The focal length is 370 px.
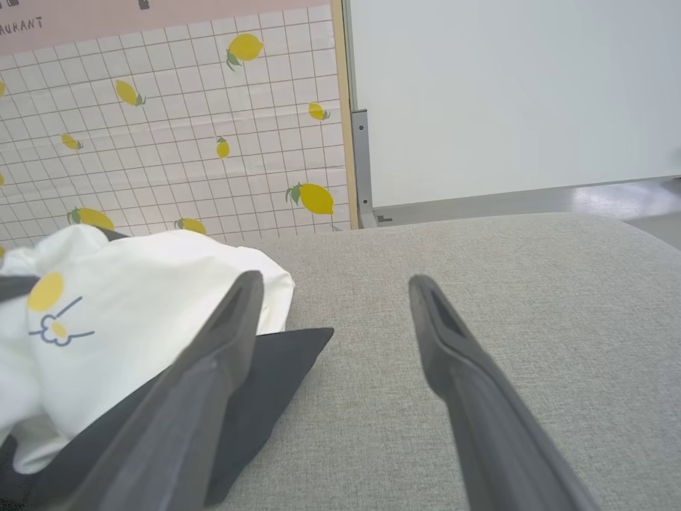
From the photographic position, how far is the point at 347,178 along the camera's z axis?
2.799ft

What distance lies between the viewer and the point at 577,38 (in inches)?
34.65

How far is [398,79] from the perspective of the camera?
2.980 feet

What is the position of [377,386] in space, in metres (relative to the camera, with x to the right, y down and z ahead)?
(0.024, 0.085, 0.245)

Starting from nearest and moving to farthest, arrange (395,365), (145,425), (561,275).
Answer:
(145,425) < (395,365) < (561,275)

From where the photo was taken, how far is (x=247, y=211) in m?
0.891

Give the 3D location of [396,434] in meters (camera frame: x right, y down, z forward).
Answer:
(0.032, 0.104, 0.218)

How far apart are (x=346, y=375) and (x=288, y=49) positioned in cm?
67.6

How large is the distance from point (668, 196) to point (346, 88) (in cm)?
104.8

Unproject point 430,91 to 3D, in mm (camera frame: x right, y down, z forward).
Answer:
(226, -411, 926)

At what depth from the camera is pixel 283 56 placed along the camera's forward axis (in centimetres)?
71.7

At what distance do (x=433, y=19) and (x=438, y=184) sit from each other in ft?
1.335

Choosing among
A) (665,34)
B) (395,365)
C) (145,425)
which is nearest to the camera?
(145,425)

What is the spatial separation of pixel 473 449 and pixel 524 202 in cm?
119.0

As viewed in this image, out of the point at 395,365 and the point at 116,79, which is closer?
the point at 395,365

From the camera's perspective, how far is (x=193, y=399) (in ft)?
0.223

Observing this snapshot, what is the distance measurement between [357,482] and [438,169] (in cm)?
94.8

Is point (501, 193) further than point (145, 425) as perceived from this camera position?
Yes

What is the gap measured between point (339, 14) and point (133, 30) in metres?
0.403

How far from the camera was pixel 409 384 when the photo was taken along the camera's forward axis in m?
0.246

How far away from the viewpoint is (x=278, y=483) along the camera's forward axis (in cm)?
19.7

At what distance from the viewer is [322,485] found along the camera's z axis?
0.197 metres

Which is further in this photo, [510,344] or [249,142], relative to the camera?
[249,142]
